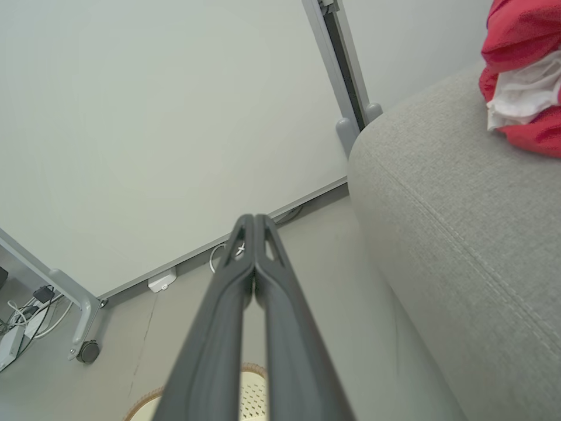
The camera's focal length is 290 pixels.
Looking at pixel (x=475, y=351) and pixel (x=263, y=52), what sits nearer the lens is pixel (x=475, y=351).
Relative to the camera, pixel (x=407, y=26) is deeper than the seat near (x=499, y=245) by 43 centimeters.
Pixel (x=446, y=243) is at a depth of 25 centimeters.
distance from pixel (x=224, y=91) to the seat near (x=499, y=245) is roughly 60 centimeters
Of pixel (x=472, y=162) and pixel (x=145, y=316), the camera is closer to pixel (x=472, y=162).
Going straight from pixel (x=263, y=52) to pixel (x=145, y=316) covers 82 centimeters.
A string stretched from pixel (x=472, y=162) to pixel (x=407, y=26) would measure 53 centimeters.
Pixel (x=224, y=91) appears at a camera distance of 65 centimeters.
